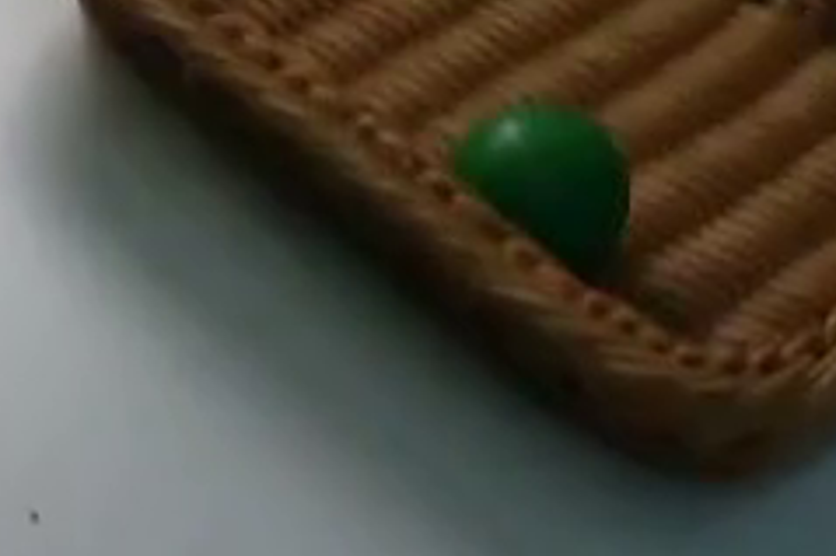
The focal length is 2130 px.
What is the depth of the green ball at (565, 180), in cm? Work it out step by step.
Actual size ~ 4.1 cm
Edges: (491, 119), (623, 229)
Apparent size = sqrt((623 - 491)**2 + (229 - 119)**2) = 172 px
Depth = focal length * actual size / apparent size = 2130 * 4.1 / 172 = 50.8 cm
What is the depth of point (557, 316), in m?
0.444
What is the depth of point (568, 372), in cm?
47.4
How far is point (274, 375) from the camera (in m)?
0.502
